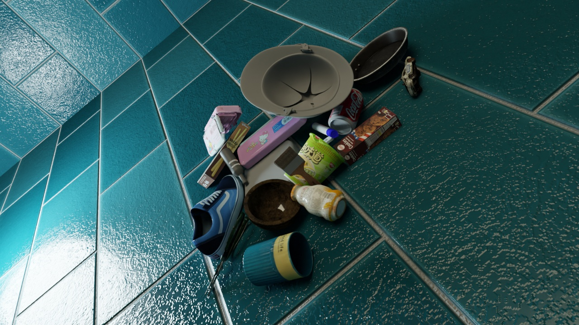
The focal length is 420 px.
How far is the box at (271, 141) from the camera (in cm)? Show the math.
Edge pixels: (243, 167), (304, 118)
Actual size across the view ~ 20.6 cm
Size in pixels = sqrt((304 - 243)**2 + (167 - 118)**2) = 78 px
Distance from the camera = focal length * actual size / size in pixels = 420 * 20.6 / 78 = 110.9 cm
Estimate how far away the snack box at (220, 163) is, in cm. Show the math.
Edge pixels: (246, 124), (202, 186)
Actual size across the view ~ 21.2 cm
Size in pixels = sqrt((246 - 202)**2 + (186 - 124)**2) = 76 px
Distance from the camera = focal length * actual size / size in pixels = 420 * 21.2 / 76 = 117.2 cm
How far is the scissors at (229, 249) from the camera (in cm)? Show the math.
Edge pixels: (245, 213), (206, 297)
Actual size across the view ~ 19.7 cm
Size in pixels = sqrt((245 - 206)**2 + (297 - 213)**2) = 93 px
Distance from the camera = focal length * actual size / size in pixels = 420 * 19.7 / 93 = 89.0 cm
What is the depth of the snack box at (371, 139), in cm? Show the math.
Edge pixels: (341, 155), (395, 114)
Actual size across the view ~ 14.7 cm
Size in pixels = sqrt((395 - 341)**2 + (155 - 114)**2) = 68 px
Distance from the camera = focal length * actual size / size in pixels = 420 * 14.7 / 68 = 90.8 cm
